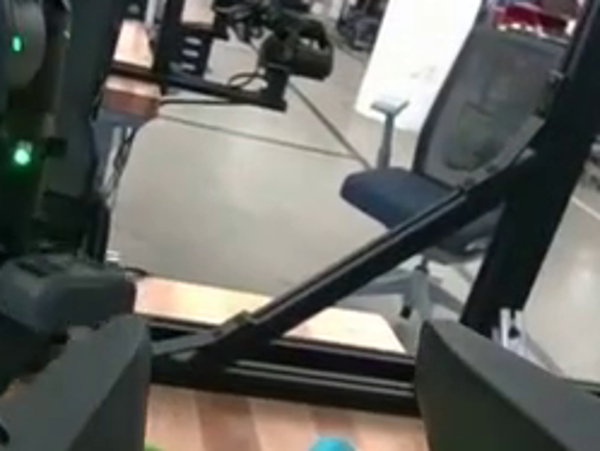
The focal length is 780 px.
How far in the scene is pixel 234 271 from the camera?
2.712m

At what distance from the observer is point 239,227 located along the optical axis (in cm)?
308.9

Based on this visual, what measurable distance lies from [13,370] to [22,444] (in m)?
0.308

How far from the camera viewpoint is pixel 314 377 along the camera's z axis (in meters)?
0.620

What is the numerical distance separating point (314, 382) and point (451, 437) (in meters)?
0.526

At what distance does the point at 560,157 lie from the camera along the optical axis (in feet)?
1.915

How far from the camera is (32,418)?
0.071m

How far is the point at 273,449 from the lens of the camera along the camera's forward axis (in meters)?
0.546

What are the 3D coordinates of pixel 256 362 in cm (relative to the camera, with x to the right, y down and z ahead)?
(-3.5, 10.8, 61.2)

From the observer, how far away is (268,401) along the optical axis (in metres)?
0.599

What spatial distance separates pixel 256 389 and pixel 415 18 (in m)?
3.825

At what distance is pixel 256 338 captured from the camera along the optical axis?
23.56 inches

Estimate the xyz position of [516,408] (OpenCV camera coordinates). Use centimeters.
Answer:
(2.2, 1.9, 8.1)

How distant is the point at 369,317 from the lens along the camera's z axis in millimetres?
740

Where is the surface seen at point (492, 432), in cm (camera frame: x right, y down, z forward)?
(2.1, 2.2, 8.7)
